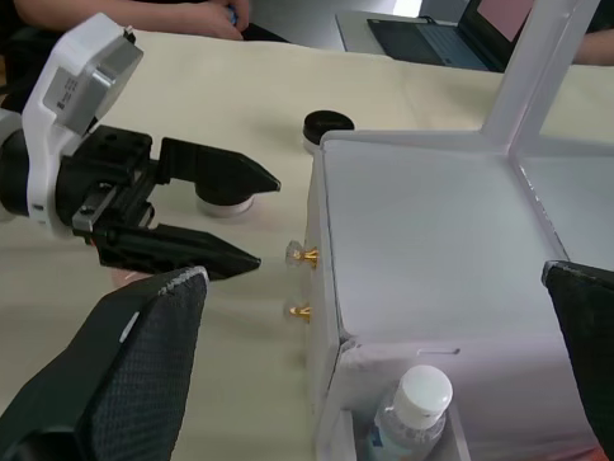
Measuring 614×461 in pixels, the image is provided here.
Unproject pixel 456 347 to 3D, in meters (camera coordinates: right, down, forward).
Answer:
(0.068, 0.053, 0.224)

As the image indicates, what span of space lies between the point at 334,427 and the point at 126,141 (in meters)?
0.197

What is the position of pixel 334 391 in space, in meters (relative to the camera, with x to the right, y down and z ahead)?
(0.014, 0.081, 0.250)

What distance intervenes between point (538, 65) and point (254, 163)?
19.3 cm

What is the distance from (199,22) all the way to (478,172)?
694mm

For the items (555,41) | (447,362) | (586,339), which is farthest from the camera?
(555,41)

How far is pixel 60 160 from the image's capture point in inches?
10.38

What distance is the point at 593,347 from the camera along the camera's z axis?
8.3 cm

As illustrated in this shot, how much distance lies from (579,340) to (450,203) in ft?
0.702

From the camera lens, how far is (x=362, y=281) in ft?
0.797

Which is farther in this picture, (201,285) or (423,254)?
(423,254)

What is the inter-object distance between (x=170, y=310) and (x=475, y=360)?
0.188 meters

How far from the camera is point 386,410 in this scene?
9.19 inches

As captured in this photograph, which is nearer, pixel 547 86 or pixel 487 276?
pixel 487 276

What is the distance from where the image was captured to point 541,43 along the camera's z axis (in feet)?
0.943

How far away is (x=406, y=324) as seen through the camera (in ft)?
0.741

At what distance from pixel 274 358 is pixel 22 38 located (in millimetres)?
812

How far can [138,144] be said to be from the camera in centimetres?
28.9

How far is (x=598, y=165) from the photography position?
1.125ft

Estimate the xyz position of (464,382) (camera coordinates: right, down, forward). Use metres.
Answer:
(0.080, 0.077, 0.247)

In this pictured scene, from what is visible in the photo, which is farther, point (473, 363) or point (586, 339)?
point (473, 363)

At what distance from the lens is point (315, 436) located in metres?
0.293

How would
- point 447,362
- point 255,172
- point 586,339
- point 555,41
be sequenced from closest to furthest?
point 586,339 → point 447,362 → point 555,41 → point 255,172
